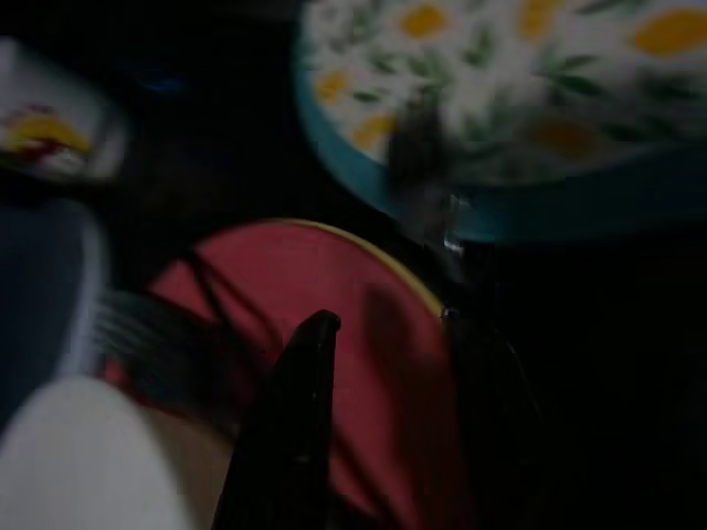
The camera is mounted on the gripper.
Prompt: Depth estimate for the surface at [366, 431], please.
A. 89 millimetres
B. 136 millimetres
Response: B

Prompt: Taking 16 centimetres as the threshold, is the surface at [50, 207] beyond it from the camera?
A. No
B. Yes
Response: B

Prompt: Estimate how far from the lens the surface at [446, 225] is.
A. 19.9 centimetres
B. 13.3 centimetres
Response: B

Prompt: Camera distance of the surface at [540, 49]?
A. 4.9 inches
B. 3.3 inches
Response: A

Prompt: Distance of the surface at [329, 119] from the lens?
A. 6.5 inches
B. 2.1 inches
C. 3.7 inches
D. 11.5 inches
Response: A

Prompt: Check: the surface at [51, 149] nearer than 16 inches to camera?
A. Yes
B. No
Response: A

